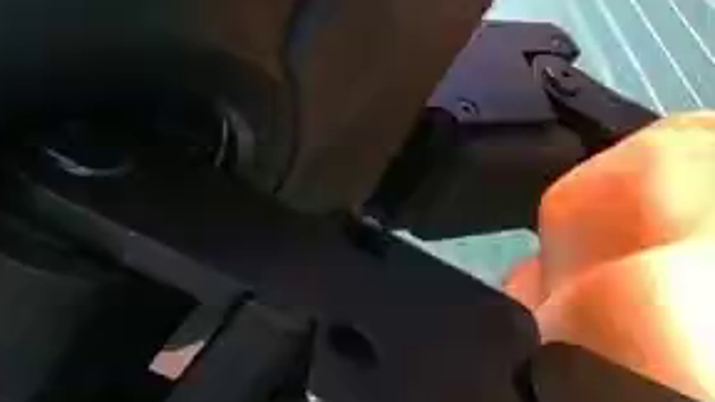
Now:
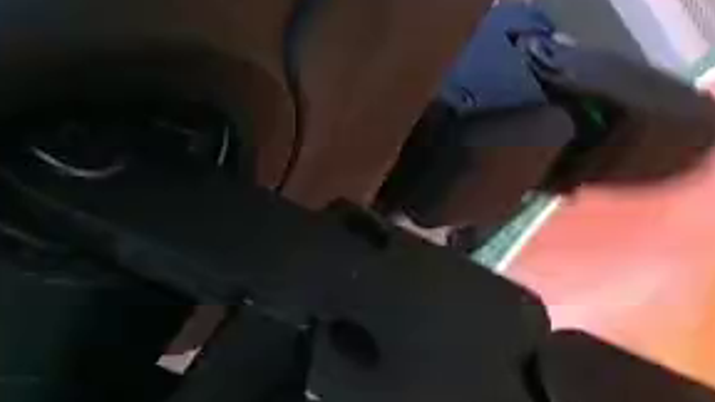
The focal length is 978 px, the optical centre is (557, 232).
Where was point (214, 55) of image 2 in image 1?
on the gripper
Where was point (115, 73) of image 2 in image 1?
on the gripper
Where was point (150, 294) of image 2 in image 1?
on the gripper
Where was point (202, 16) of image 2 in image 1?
on the gripper
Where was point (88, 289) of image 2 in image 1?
on the gripper
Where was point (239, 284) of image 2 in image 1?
on the gripper
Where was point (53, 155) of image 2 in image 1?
on the gripper
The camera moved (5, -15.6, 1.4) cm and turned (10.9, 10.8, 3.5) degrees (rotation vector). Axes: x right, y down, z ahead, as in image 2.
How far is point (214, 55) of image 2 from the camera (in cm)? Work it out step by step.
Match in image 1: it moves with the camera, so can't triangulate
Depth by eye ≈ 7.6 cm
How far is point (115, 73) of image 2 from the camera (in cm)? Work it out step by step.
Match in image 1: it moves with the camera, so can't triangulate
Depth by eye ≈ 7.1 cm
